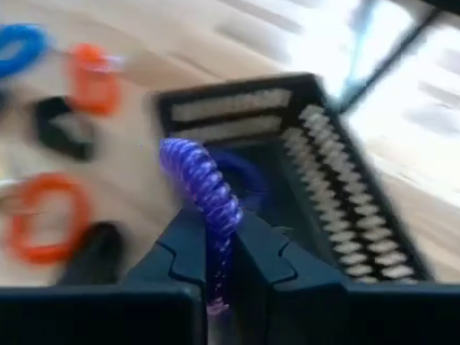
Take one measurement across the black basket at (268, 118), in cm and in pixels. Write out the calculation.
Real size ≈ 14.7 cm
Edge pixels: (215, 85), (426, 265)
Size in pixels = √((426 − 215)² + (265 − 85)²) = 277 px
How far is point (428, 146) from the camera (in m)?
0.281
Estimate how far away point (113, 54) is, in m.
0.289
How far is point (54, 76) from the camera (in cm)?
27.0
